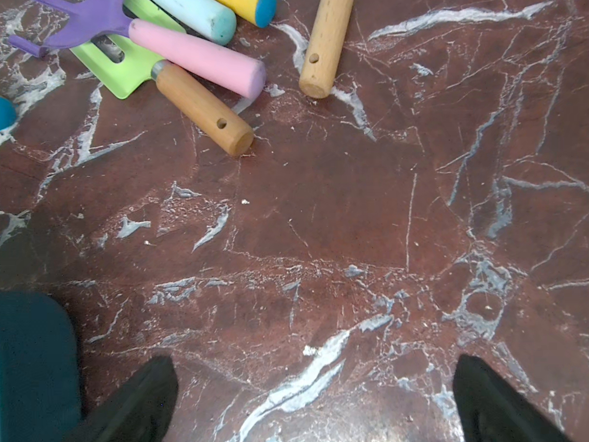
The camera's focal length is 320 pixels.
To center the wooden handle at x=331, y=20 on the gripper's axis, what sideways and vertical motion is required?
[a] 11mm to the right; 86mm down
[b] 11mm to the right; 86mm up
[b] 11mm to the right; 86mm up
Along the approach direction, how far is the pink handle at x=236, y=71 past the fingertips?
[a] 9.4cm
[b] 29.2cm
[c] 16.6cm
[c] 16.6cm
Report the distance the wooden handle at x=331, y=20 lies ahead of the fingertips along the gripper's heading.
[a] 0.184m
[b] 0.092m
[a] 0.184m
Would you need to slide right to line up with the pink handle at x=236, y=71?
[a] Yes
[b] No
[b] No
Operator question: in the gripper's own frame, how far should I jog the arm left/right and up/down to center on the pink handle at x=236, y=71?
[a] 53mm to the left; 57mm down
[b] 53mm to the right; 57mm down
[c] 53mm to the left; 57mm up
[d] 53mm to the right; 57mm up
[c] 53mm to the left; 57mm up
